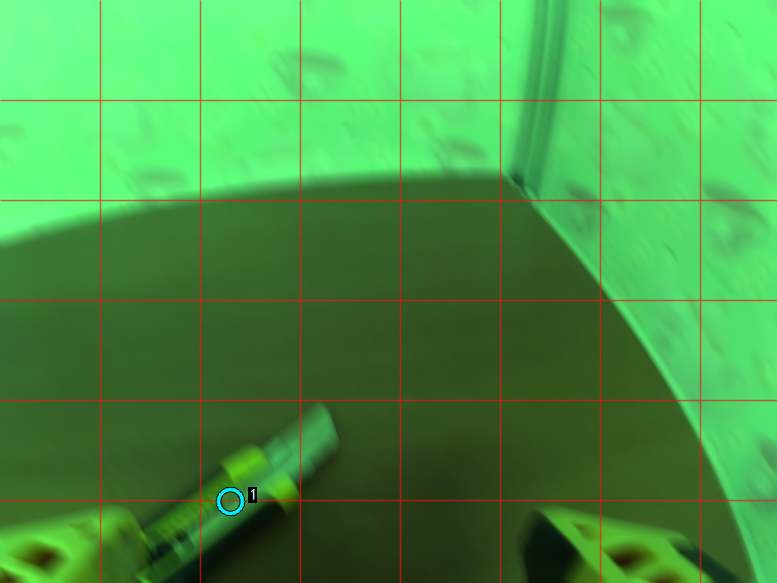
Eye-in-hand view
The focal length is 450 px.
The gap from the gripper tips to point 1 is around 10.6cm.
